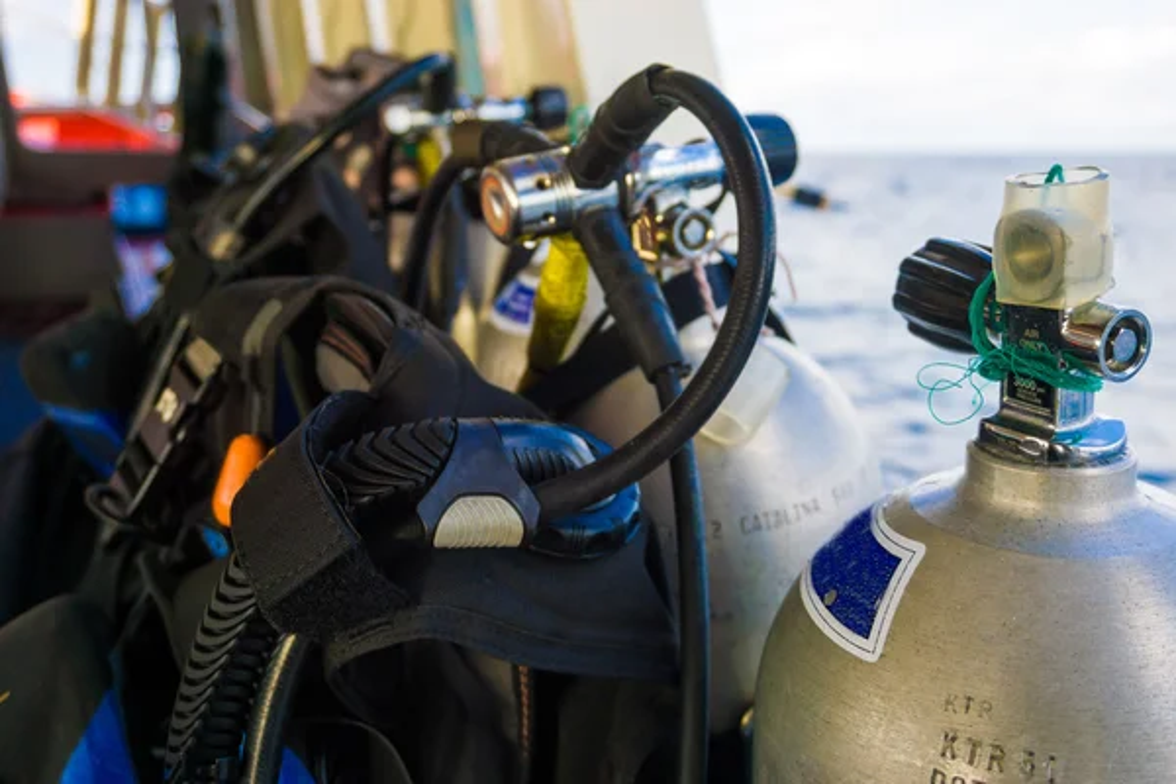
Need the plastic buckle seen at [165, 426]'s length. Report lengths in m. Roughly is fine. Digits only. 0.13
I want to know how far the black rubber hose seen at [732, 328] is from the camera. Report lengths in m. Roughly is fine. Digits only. 0.90
